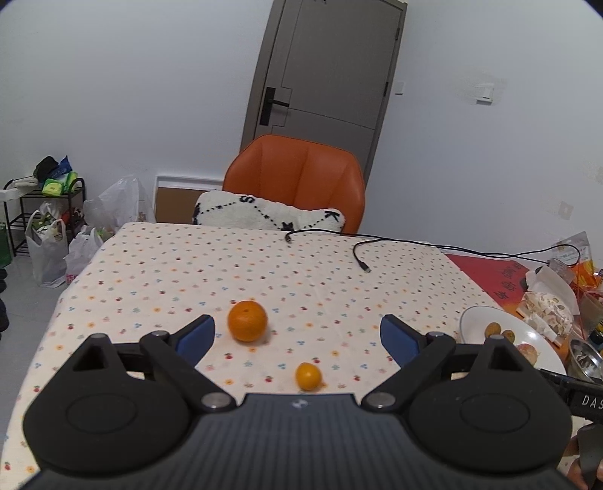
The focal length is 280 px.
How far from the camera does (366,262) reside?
0.514 metres

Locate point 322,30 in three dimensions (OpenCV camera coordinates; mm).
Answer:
(136, -1361, 1330)

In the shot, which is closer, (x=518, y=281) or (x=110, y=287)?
(x=110, y=287)

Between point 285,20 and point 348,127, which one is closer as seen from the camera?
point 285,20

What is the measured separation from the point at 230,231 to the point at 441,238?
1.080 metres

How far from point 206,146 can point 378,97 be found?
3.824ft

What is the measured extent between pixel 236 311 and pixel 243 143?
1.505 meters

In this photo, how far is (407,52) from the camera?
1401mm

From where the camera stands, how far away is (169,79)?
1269mm

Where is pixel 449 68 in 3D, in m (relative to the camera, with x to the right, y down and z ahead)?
(0.789, -0.968, 1.094)

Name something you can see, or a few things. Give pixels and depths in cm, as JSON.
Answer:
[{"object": "smaller kumquat", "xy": [308, 375], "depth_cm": 23.6}, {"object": "orange chair", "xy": [298, 177], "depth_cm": 97.0}, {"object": "mandarin", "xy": [247, 320], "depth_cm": 26.7}, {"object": "dotted tablecloth", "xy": [226, 264], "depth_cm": 41.1}]

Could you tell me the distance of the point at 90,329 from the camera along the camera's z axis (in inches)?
8.93

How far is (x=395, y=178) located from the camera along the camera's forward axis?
1602 millimetres

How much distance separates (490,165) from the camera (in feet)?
3.100

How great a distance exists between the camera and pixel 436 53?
1160 mm

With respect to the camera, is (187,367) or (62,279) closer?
(187,367)

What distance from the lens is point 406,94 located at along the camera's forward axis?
4.769 ft

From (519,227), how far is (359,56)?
1.410 meters
